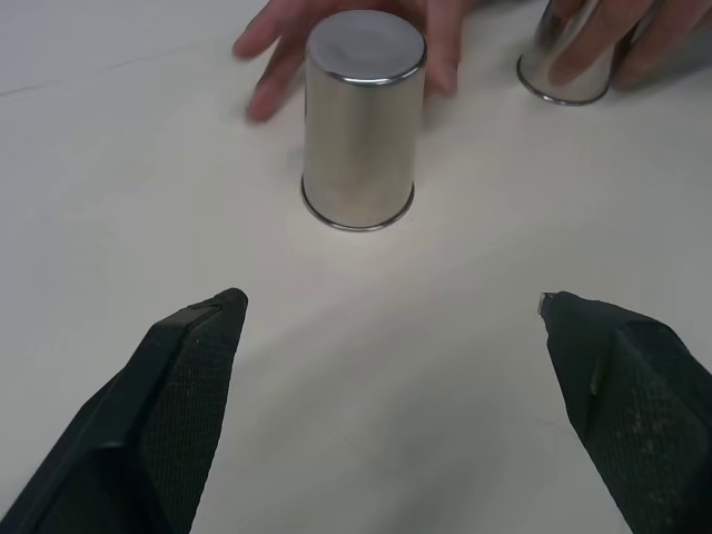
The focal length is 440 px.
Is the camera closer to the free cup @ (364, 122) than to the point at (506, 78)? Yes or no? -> yes
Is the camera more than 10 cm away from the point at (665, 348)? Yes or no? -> no
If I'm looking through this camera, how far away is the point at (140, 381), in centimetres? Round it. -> 6 cm
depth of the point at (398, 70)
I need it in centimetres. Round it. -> 17 cm
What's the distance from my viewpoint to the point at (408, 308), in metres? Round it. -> 0.19 m
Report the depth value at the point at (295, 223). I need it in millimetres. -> 219 mm
